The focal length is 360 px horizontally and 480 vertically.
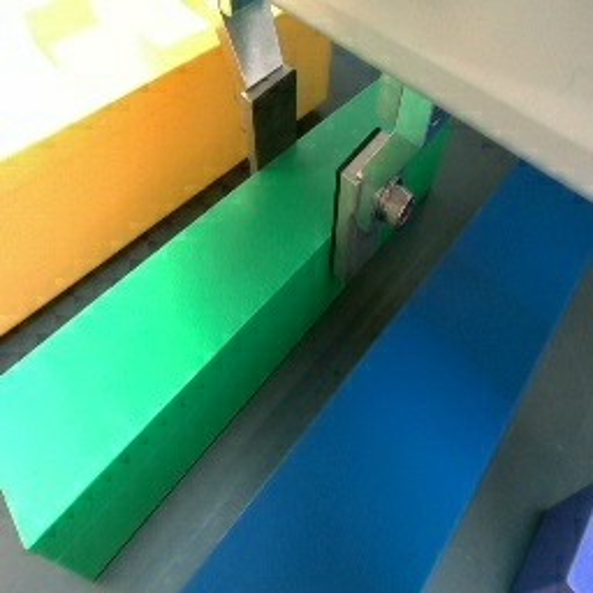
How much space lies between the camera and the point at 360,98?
18.5 cm

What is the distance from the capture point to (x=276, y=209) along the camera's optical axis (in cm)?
14.3

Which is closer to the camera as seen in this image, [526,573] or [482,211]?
[526,573]

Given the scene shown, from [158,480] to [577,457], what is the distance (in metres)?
0.15

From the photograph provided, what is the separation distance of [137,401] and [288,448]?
0.05 meters

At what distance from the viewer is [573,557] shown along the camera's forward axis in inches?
3.57

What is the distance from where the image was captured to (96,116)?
129 millimetres

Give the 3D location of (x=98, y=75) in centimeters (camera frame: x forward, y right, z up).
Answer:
(13.9, -7.4, 6.4)

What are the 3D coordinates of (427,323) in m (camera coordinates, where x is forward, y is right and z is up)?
(0.110, 0.042, -0.006)

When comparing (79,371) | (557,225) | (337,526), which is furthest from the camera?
(557,225)

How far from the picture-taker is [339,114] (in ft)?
0.58

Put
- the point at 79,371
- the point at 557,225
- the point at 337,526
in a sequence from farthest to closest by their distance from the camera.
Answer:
the point at 557,225
the point at 79,371
the point at 337,526

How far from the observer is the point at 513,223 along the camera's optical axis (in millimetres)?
133

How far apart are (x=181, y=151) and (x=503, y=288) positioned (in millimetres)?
136

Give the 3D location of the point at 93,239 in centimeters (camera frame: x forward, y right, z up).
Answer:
(15.0, -8.2, 1.8)

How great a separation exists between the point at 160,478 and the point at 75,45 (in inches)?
5.35

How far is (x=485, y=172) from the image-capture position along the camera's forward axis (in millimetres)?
208

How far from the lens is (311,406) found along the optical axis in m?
0.14

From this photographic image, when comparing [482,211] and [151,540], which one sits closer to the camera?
[151,540]

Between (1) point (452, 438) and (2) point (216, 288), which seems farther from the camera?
(2) point (216, 288)

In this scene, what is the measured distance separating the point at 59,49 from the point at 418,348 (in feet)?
0.54

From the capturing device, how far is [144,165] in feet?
0.50
